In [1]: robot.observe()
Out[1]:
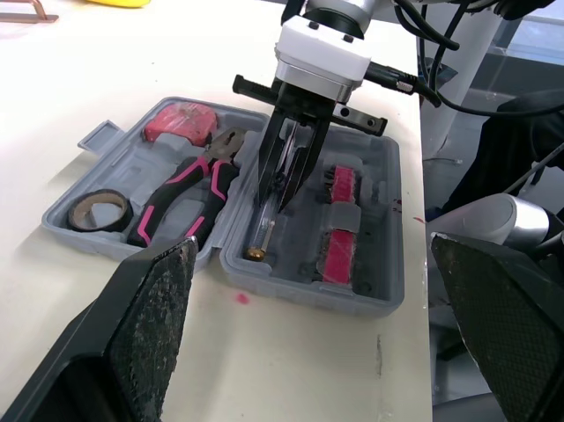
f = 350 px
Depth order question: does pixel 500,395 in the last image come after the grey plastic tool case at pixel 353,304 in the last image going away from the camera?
no
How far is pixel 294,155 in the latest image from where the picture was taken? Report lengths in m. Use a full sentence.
The camera sees pixel 294,155 in the latest image at a depth of 0.249 metres.
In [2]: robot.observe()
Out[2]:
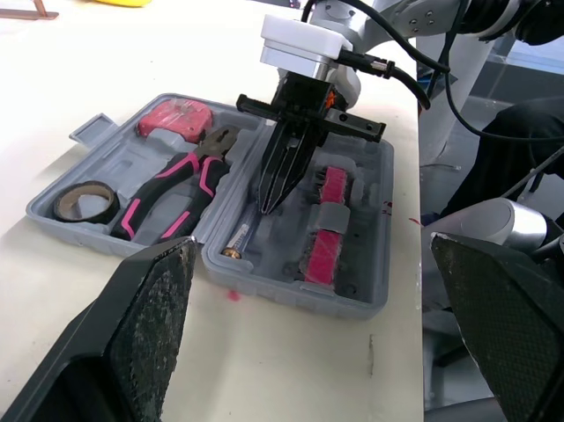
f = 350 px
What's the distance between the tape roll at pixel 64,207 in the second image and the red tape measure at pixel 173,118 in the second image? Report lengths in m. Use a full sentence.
A straight line from the tape roll at pixel 64,207 in the second image to the red tape measure at pixel 173,118 in the second image would be 0.128 metres long.
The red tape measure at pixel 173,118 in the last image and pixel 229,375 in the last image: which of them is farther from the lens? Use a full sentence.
As for the red tape measure at pixel 173,118 in the last image and pixel 229,375 in the last image, the farther away is the red tape measure at pixel 173,118 in the last image.
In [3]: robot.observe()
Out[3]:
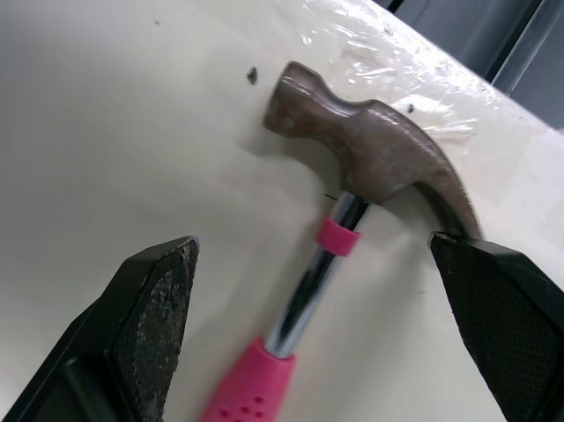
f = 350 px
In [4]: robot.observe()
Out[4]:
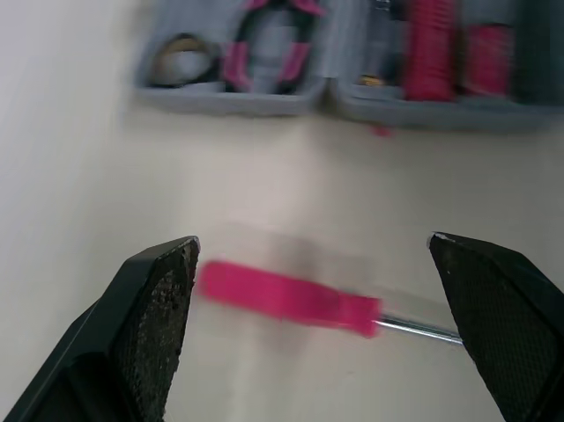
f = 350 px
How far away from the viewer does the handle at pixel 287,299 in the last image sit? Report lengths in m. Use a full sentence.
Looking through the camera, the handle at pixel 287,299 in the last image is about 0.158 metres away.
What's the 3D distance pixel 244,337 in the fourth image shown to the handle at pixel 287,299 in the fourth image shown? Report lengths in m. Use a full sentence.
Taking depth into account, pixel 244,337 in the fourth image shown and the handle at pixel 287,299 in the fourth image shown are 0.027 metres apart.
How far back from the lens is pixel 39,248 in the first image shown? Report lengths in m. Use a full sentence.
Seen from the camera, pixel 39,248 in the first image shown lies at a depth of 0.219 metres.
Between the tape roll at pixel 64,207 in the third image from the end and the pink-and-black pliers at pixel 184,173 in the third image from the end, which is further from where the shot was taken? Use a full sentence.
For the pink-and-black pliers at pixel 184,173 in the third image from the end versus the tape roll at pixel 64,207 in the third image from the end, the deeper object is the pink-and-black pliers.
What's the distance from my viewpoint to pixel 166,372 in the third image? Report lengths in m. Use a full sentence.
The camera is separated from pixel 166,372 in the third image by 0.075 metres.
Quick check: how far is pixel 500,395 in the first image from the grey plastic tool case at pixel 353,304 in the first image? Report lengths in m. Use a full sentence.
The actual distance between pixel 500,395 in the first image and the grey plastic tool case at pixel 353,304 in the first image is close to 0.129 metres.
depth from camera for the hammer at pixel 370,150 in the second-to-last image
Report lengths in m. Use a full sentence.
The distance between the lens and the hammer at pixel 370,150 in the second-to-last image is 0.095 metres.
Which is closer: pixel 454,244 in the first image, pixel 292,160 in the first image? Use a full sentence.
Between pixel 454,244 in the first image and pixel 292,160 in the first image, the one that comes first in depth is pixel 454,244 in the first image.
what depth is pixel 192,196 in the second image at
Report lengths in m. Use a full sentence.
The distance between the lens and pixel 192,196 in the second image is 0.253 metres.
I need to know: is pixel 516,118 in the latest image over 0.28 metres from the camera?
no
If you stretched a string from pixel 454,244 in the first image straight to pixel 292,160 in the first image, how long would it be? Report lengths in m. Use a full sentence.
As the crow flies, pixel 454,244 in the first image to pixel 292,160 in the first image is 0.169 metres.
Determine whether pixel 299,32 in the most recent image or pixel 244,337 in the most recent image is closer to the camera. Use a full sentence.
From the camera's viewpoint, the closer of pixel 299,32 in the most recent image and pixel 244,337 in the most recent image is pixel 244,337 in the most recent image.
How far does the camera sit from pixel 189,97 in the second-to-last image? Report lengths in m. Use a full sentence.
The range from the camera to pixel 189,97 in the second-to-last image is 0.098 metres.
